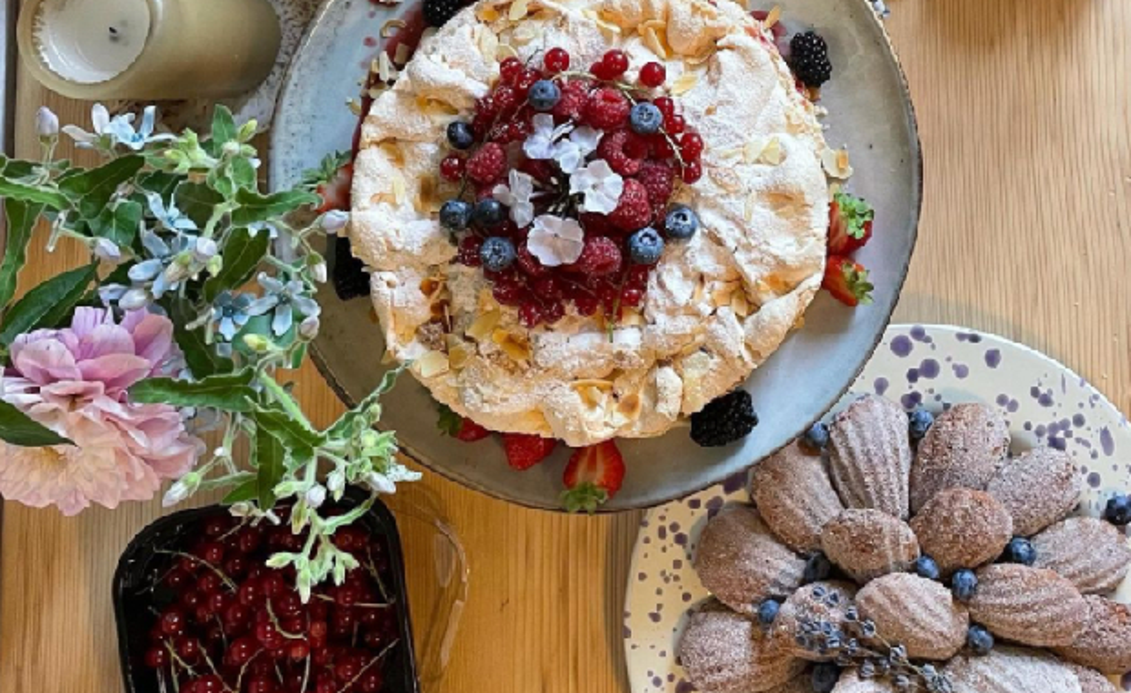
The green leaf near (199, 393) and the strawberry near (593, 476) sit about 25.1 cm from each other.
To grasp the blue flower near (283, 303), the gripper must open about 2.8 cm.
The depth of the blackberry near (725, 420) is 86.5 cm.
